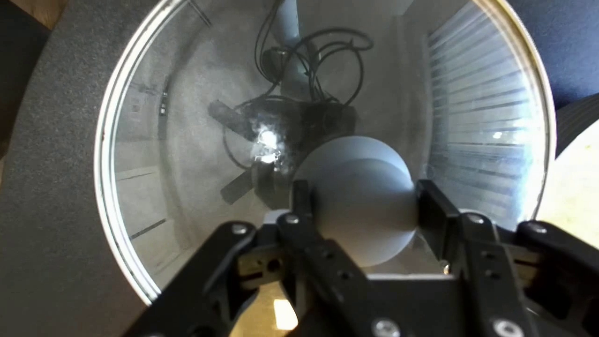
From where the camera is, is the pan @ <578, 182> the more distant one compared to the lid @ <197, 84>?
yes

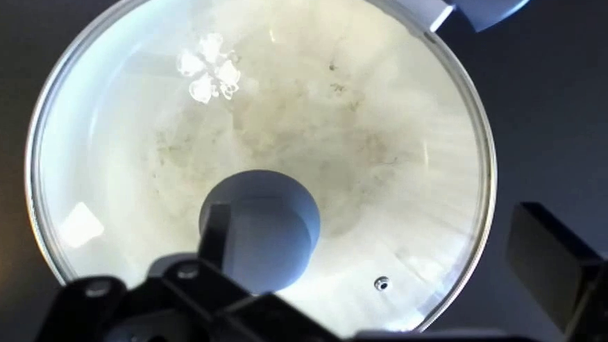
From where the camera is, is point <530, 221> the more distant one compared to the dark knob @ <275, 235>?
no

